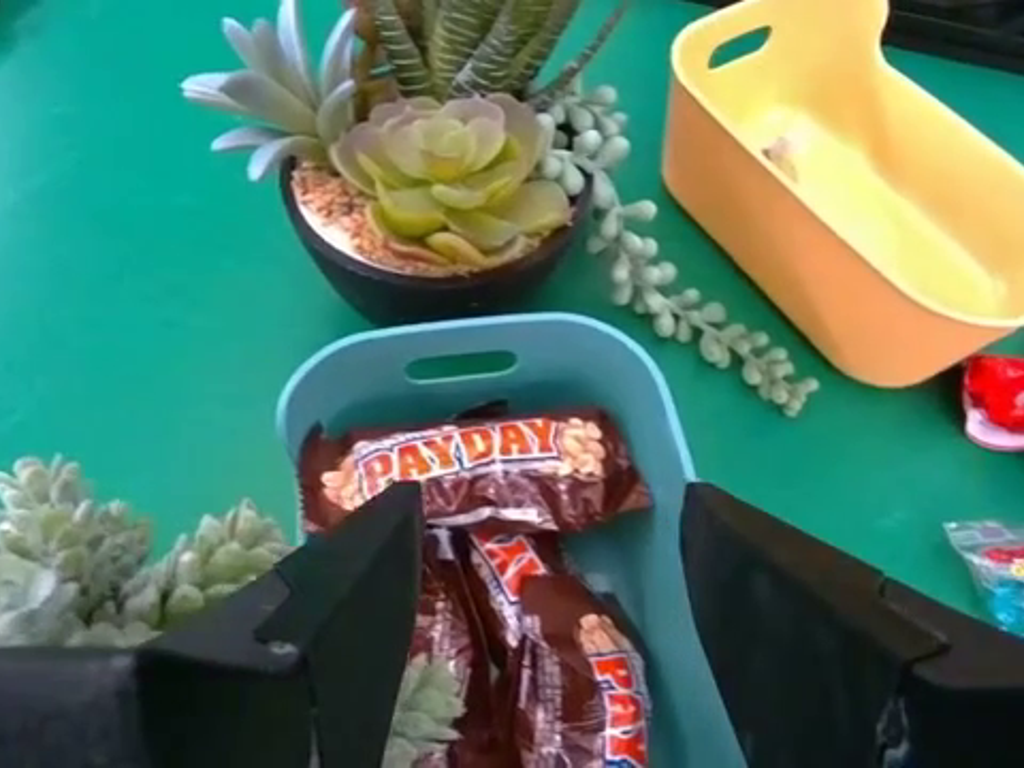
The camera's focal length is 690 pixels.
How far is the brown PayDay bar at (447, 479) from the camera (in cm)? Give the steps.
Physical span ≈ 9.2 cm
Endpoints: (302, 490), (632, 467)
Span in pixels = √((632 - 302)² + (490 - 467)²) = 331 px
Depth = focal length · physical span / span in pixels = 690 · 9.2 / 331 = 19.2 cm
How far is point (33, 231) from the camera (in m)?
0.287
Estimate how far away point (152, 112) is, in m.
0.320
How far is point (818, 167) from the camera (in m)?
0.296
